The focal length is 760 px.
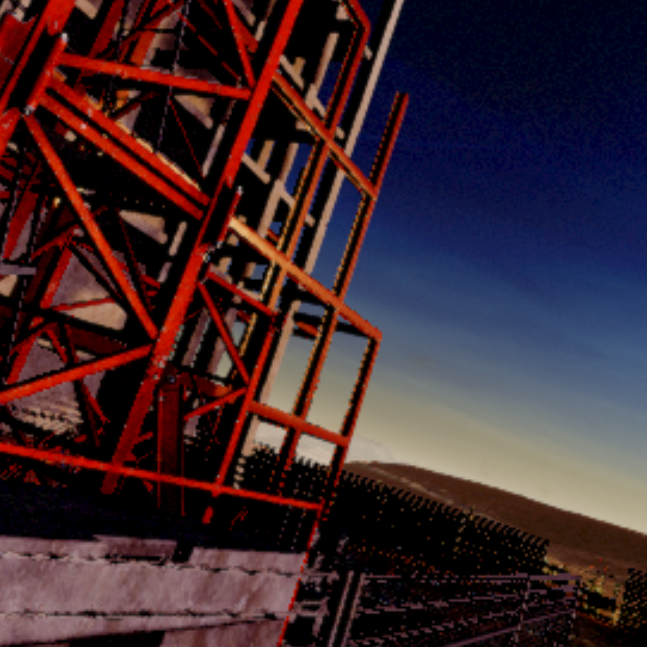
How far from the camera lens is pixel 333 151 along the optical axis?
2316 centimetres

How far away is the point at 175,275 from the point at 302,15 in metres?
26.7

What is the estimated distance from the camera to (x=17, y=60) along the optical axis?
187 inches

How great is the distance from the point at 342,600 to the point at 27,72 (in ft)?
12.1

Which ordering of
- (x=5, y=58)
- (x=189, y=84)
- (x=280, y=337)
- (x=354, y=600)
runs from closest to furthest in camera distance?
(x=354, y=600), (x=5, y=58), (x=189, y=84), (x=280, y=337)

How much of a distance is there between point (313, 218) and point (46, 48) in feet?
87.0

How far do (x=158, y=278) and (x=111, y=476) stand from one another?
56.2 feet

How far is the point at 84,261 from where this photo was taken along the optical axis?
10962 millimetres

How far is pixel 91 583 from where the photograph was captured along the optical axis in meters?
4.40

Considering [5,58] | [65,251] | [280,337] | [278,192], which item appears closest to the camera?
[5,58]

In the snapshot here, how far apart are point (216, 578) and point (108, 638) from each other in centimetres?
89

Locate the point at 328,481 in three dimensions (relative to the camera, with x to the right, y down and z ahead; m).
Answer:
(0.19, 5.36, 28.11)

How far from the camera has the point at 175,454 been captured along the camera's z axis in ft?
21.9

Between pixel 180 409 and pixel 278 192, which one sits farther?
pixel 278 192

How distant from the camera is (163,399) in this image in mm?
6651

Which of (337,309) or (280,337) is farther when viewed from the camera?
(280,337)

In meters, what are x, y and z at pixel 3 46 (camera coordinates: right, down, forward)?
(-2.02, -1.77, 4.67)

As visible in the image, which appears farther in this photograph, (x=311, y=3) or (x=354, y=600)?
(x=311, y=3)

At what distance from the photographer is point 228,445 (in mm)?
11839

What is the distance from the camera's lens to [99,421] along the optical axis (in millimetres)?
13789

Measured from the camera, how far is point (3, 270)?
17.5 ft

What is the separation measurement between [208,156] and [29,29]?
19.4 m

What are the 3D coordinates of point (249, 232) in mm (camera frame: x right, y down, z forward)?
(-1924, -2483, 19821)
